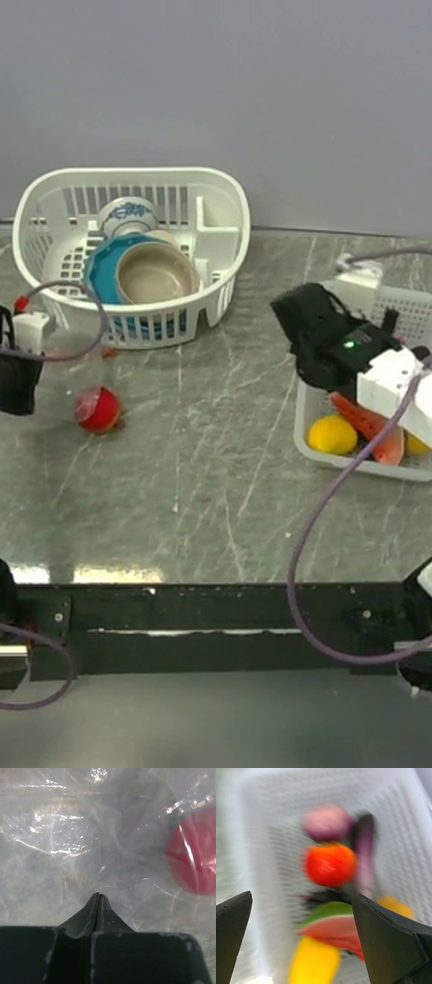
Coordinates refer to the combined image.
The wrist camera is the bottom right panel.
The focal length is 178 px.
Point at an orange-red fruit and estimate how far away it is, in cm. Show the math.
Position in the image: (330, 863)
Endpoints: (303, 865), (356, 865)
Span in pixels = 356 - 303 = 53 px
True span ≈ 8.2 cm
Distance from the camera = focal length · true span / span in pixels = 178 · 8.2 / 53 = 27.5 cm
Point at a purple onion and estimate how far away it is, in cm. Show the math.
Position in the image: (327, 822)
Endpoints: (302, 824), (352, 821)
Span in pixels = √((352 - 302)² + (824 - 821)²) = 50 px
True span ≈ 8.3 cm
Distance from the camera = focal length · true span / span in pixels = 178 · 8.3 / 50 = 29.5 cm
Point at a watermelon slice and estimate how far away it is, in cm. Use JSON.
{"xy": [333, 927], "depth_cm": 22.8}
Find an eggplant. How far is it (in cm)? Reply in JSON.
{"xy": [364, 842], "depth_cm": 28.4}
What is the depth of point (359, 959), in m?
0.307
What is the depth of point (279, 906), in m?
0.313
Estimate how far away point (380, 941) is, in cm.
9.3
